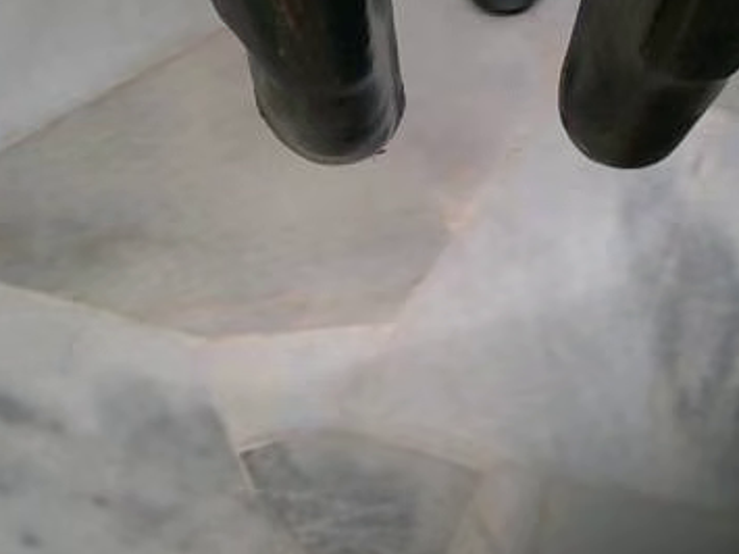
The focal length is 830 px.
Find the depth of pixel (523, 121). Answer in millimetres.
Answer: It's roughly 614 millimetres from the lens.
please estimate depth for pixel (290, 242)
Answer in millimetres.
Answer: Roughly 641 millimetres.
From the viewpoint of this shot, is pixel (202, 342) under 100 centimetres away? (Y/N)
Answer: Y
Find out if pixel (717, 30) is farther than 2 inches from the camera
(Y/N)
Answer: Y
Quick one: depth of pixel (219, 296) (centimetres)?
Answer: 65.3 centimetres from the camera.
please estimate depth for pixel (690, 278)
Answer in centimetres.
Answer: Maybe 63.9 centimetres.
